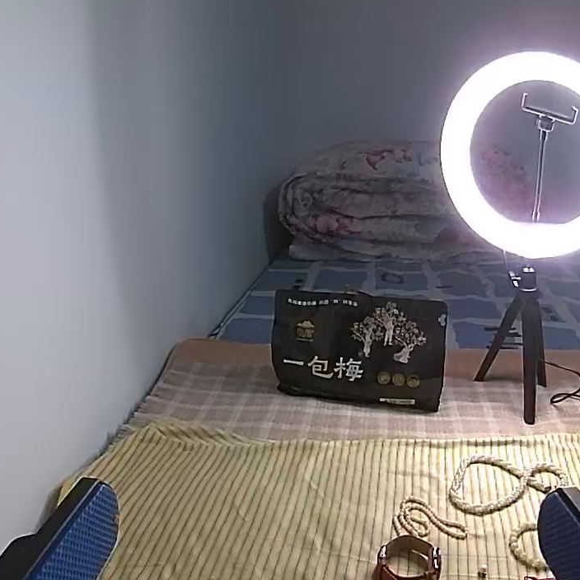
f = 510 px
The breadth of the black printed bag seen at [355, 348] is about 14.6 cm.
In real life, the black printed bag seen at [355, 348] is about 23.7 cm long.
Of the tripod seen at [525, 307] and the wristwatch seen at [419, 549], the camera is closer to the wristwatch.
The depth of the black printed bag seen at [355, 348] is 68.1 cm.
